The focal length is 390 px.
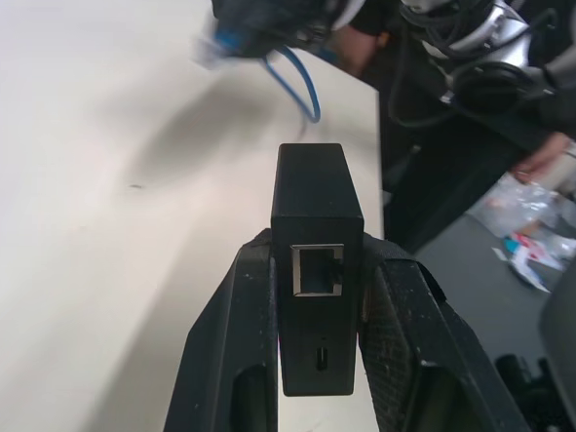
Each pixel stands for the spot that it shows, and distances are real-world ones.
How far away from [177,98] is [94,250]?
17.7 cm

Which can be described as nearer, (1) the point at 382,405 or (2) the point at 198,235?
(1) the point at 382,405

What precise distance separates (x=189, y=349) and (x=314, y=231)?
0.032m

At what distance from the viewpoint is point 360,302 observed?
8.3cm

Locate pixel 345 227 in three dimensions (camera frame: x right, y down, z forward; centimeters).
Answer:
(1.1, 0.2, 7.6)

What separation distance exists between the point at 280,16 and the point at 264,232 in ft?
0.568

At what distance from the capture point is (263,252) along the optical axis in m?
0.080

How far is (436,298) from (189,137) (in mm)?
254

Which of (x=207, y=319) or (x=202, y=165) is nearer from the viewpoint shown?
(x=207, y=319)

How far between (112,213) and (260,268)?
0.156m

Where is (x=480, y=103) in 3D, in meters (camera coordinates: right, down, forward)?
(0.177, -0.103, 0.352)

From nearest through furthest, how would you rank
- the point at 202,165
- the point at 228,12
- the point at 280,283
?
the point at 280,283 < the point at 228,12 < the point at 202,165

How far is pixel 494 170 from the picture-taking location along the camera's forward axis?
81.8cm

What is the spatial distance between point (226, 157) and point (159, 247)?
0.111 metres

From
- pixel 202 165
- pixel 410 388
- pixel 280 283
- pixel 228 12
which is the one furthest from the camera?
pixel 202 165

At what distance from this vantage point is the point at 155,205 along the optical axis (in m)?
0.224

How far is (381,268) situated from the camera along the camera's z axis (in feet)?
0.239

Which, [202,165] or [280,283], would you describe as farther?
[202,165]

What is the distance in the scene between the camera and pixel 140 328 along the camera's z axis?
170 millimetres

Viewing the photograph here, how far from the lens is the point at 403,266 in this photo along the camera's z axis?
2.87 inches

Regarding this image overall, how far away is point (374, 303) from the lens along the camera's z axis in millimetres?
74

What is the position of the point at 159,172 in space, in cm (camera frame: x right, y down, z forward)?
(-8.2, -2.8, 24.5)

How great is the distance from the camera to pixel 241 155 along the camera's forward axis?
0.308 metres
